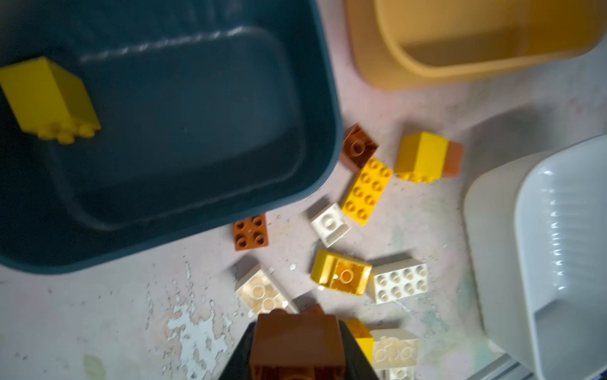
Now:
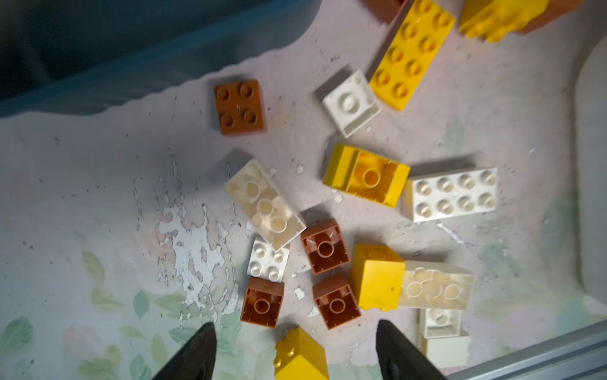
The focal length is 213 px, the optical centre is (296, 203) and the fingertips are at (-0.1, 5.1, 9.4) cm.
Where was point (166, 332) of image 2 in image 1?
out of view
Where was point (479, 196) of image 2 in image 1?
[416, 282]
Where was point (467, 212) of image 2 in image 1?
[410, 295]
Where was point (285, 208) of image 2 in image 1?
[284, 303]
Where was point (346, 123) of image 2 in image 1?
[327, 234]
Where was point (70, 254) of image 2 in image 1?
[69, 360]
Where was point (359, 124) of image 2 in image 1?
[336, 237]
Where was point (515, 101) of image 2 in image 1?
[432, 216]
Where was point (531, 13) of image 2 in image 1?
[433, 179]
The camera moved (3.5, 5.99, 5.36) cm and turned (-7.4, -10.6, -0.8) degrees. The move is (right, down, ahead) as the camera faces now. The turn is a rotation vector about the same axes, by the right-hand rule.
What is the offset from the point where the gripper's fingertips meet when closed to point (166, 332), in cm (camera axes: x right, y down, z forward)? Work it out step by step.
In image 1: out of view, so can't triangulate
Depth: about 21.0 cm
Right of the camera: about -12.9 cm
Down from the camera: about 11.7 cm
Offset = (right, down, depth) - fingertips = (-12.9, 11.7, 21.0) - (-0.1, 5.1, 9.4) = (-12.8, 6.6, 11.6) cm
Between the fingers? no
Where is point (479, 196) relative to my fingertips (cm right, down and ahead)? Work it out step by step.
In image 1: (416, 282)
Lens distortion: small, but non-square pixels can throw off triangulation
Depth: about 16.4 cm
Right of the camera = (x - centre x) * depth / focal length = (479 - 296) * 16.4 / 213 = 14.1 cm
Down from the camera = (y - centre y) * depth / focal length = (196 - 203) * 16.4 / 213 = -0.5 cm
Offset = (right, down, depth) - fingertips = (14.1, -0.5, 16.4) - (-0.1, 5.1, 9.4) = (14.2, -5.6, 7.0) cm
Between the fingers? no
